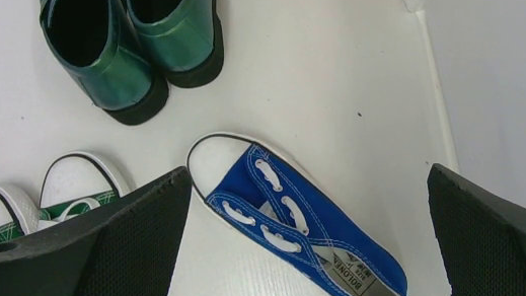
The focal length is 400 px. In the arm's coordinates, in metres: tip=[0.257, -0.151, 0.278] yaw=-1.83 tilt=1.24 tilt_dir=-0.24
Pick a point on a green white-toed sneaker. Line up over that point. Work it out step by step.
Green white-toed sneaker: at (83, 182)
Where the gripper would land: (324, 232)
Offset right in the picture ~ -0.238 m
Offset up in the picture ~ 0.049 m
Picture right, in the arm's axes = (cos(yaw), sin(yaw)) = (cos(-1.83), sin(-1.83)) = (-0.256, -0.967)
Picture up, in the arm's axes = (-sin(yaw), cos(yaw)) = (0.967, -0.256)
Move = offset right * picture right + offset up * picture up = -0.238 * (-0.256, -0.967) + 0.049 * (0.967, -0.256) = (0.108, 0.218) m
Goal = tip + move = (0.257, -0.151) + (0.108, 0.218) = (0.365, 0.067) m
Length of the move = sqrt(0.108**2 + 0.218**2) = 0.243 m
Lined up before the move (within 0.02 m)? 0.243 >= 0.02, so no
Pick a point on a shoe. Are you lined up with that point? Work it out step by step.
Shoe: at (258, 191)
Where the gripper would land: (324, 232)
Offset right in the picture ~ -0.062 m
Offset up in the picture ~ 0.039 m
Picture right, in the arm's axes = (cos(yaw), sin(yaw)) = (cos(-1.83), sin(-1.83)) = (-0.256, -0.967)
Picture up, in the arm's axes = (-sin(yaw), cos(yaw)) = (0.967, -0.256)
Move = offset right * picture right + offset up * picture up = -0.062 * (-0.256, -0.967) + 0.039 * (0.967, -0.256) = (0.054, 0.050) m
Goal = tip + move = (0.257, -0.151) + (0.054, 0.050) = (0.311, -0.101) m
Length of the move = sqrt(0.054**2 + 0.050**2) = 0.074 m
Lined up (within 0.02 m)? 0.074 >= 0.02, so no
